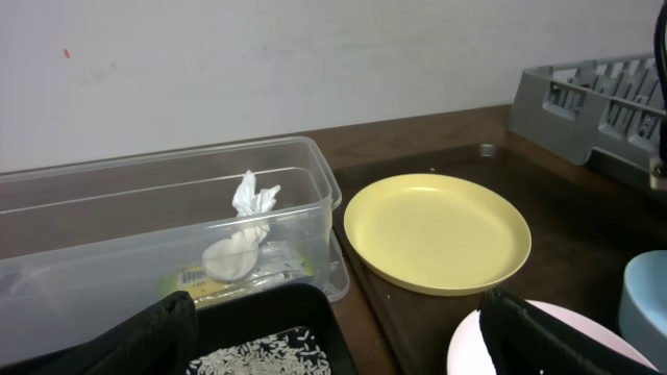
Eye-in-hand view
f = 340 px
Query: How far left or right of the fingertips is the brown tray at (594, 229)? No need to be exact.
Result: It comes to 28 cm to the right.
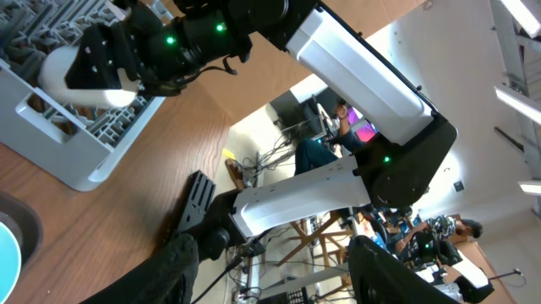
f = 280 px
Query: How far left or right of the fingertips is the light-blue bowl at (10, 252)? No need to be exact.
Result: It comes to 26 cm to the left.
